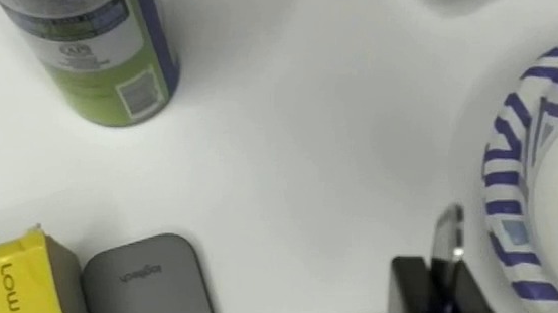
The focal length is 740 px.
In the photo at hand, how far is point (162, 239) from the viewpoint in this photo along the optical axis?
29.7 cm

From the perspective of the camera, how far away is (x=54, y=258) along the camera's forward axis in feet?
0.861

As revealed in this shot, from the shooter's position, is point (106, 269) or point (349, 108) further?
point (349, 108)

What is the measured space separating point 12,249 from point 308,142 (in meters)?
0.125

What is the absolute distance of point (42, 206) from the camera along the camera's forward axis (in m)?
0.304

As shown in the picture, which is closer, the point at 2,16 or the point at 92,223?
the point at 92,223

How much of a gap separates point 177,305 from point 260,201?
0.054 meters

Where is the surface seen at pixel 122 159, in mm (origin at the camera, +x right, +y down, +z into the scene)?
(-65, 2, 311)

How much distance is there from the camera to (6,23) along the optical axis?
1.083 ft

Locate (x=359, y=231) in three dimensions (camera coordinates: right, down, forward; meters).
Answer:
(0.033, 0.031, 0.300)

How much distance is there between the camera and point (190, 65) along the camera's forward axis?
324mm

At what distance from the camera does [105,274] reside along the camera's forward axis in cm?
29.2

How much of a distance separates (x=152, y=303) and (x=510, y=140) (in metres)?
0.150

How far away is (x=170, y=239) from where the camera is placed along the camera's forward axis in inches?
11.71

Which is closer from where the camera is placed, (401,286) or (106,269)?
(401,286)

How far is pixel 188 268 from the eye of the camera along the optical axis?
0.959 feet
